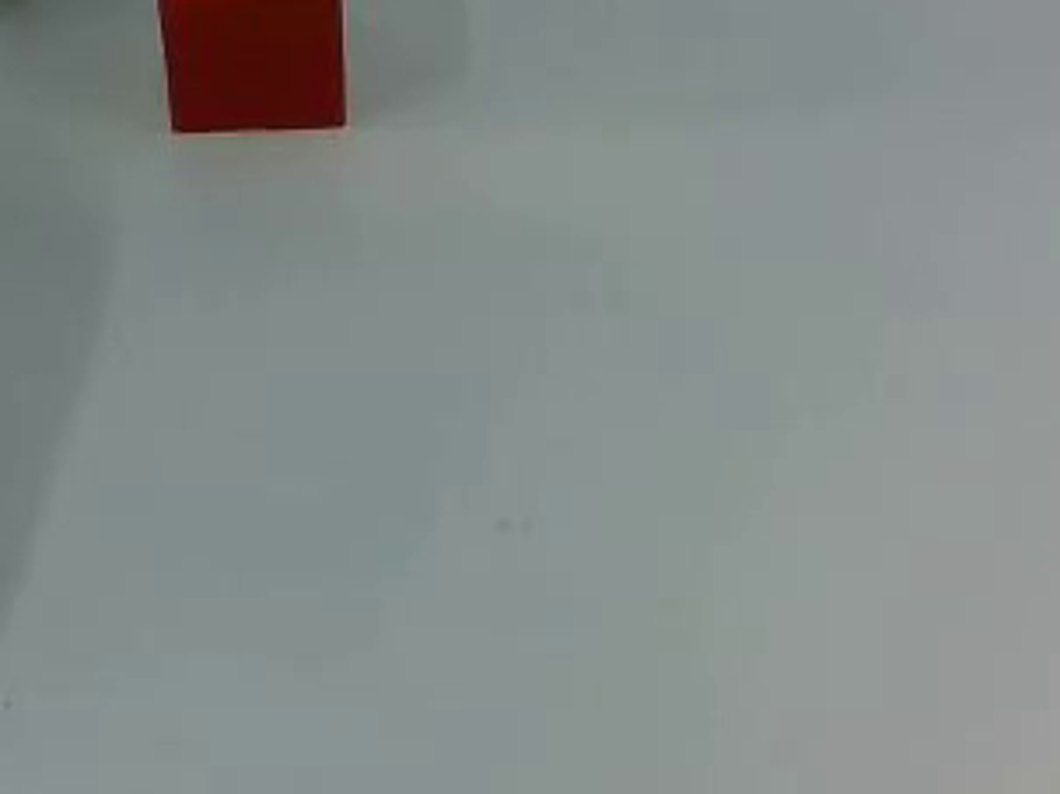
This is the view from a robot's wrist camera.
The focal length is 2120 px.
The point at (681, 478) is 0.000m above the table.
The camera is 0.391m above the table.
